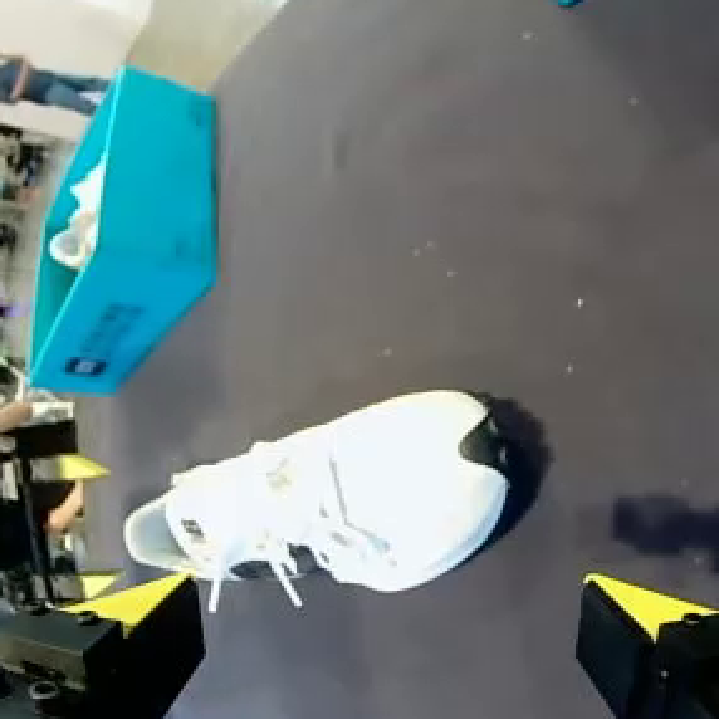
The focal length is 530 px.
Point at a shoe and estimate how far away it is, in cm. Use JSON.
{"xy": [383, 496], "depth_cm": 25.5}
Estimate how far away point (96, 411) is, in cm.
79.9
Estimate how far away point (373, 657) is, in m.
0.338
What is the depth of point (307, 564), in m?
0.304
